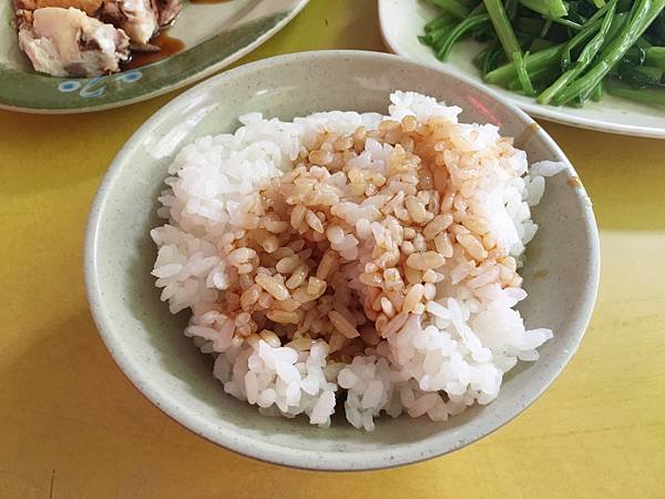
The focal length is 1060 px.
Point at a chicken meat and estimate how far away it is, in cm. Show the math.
Pixel: (71, 42)
Edges: (19, 30), (129, 55)
Apparent size = √((129 − 19)² + (55 − 30)²) = 113 px
Real size ≈ 3.9 cm
Depth = focal length × real size / apparent size = 1060 × 3.9 / 113 = 36.6 cm
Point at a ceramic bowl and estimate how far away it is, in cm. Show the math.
Pixel: (192, 370)
Edges: (85, 255), (595, 268)
Apparent size = √((595 − 85)² + (268 − 255)²) = 510 px
Real size ≈ 12.9 cm
Depth = focal length × real size / apparent size = 1060 × 12.9 / 510 = 26.8 cm
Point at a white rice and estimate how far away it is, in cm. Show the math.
Pixel: (407, 354)
Edges: (161, 214), (550, 337)
Apparent size = √((550 − 161)² + (337 − 214)²) = 408 px
Real size ≈ 9.9 cm
Depth = focal length × real size / apparent size = 1060 × 9.9 / 408 = 25.7 cm
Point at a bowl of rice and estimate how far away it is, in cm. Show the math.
Pixel: (343, 260)
Edges: (85, 255), (595, 264)
Apparent size = √((595 − 85)² + (264 − 255)²) = 510 px
Real size ≈ 12.6 cm
Depth = focal length × real size / apparent size = 1060 × 12.6 / 510 = 26.2 cm
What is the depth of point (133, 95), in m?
0.345
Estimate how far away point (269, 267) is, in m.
0.262
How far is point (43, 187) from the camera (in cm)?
33.6
